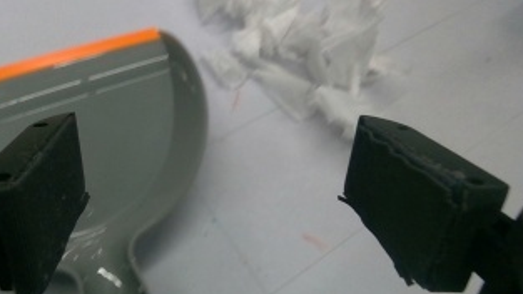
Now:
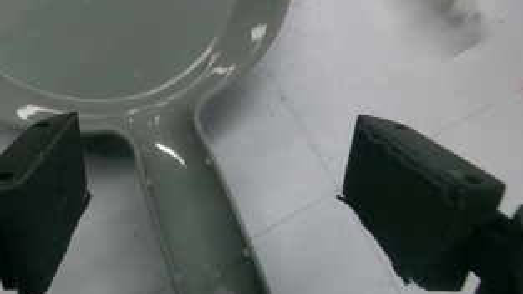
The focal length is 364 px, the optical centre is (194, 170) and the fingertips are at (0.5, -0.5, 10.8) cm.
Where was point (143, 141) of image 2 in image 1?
[87, 273]
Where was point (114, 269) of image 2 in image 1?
out of view
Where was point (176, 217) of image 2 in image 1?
out of view
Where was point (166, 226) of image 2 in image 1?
out of view
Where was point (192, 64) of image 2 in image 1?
[136, 197]
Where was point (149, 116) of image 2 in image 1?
[93, 250]
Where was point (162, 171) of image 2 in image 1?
out of view
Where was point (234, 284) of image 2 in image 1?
out of view
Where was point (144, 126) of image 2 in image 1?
[88, 260]
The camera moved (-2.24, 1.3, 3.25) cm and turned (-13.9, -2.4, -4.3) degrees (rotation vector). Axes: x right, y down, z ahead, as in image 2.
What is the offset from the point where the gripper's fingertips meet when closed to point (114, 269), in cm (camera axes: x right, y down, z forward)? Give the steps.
In image 1: out of view, so can't triangulate
Depth by eye ~ 15.0 cm
Right of the camera = (x - centre x) * depth / focal length = (114 - 194) * 15.0 / 364 = -3.3 cm
Down from the camera = (y - centre y) * depth / focal length = (269 - 170) * 15.0 / 364 = 4.1 cm
Offset = (right, down, depth) - fingertips = (-3.3, 4.1, 15.0) - (0.5, -0.5, 10.8) = (-3.8, 4.6, 4.2) cm
Between the fingers? no
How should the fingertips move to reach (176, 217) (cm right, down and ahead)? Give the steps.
In image 1: out of view, so can't triangulate
Depth by eye ~ 14.2 cm
Right of the camera = (x - centre x) * depth / focal length = (176 - 194) * 14.2 / 364 = -0.7 cm
Down from the camera = (y - centre y) * depth / focal length = (217 - 170) * 14.2 / 364 = 1.8 cm
Offset = (right, down, depth) - fingertips = (-0.7, 1.8, 14.2) - (0.5, -0.5, 10.8) = (-1.2, 2.3, 3.4) cm
Between the fingers? no
